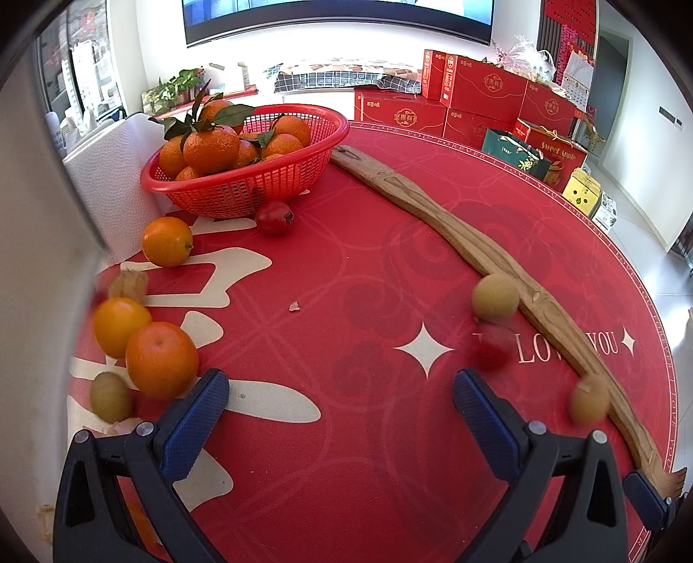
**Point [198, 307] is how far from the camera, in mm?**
about 137 mm

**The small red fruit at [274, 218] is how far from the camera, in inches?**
about 6.2 in

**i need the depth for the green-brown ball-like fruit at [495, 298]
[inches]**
about 4.5 in

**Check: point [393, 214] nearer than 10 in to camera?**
yep

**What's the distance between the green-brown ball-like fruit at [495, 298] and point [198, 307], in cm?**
about 15.8 cm

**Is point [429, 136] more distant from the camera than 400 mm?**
nope

